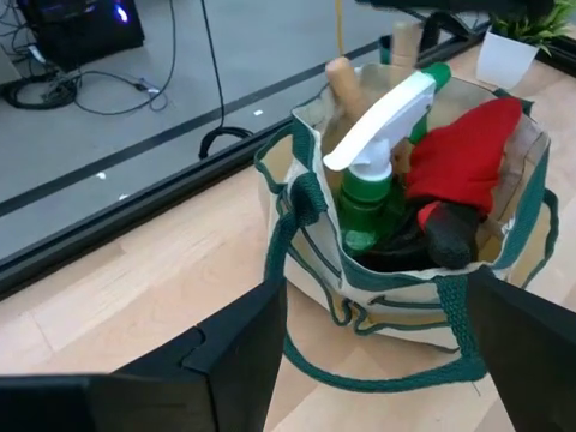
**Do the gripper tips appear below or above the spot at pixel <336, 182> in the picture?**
Below.

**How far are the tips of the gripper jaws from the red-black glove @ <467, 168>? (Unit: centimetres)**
Roughly 14.7 cm.

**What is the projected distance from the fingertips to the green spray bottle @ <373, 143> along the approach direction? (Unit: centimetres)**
Roughly 12.6 cm.

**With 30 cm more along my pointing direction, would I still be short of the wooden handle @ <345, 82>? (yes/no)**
No.

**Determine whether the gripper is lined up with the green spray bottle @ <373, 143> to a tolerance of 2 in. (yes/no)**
Yes.

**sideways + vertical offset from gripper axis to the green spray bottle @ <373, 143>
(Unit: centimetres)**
1.0 cm to the right, 2.1 cm up.

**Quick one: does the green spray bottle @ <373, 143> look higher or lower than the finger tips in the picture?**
Higher.

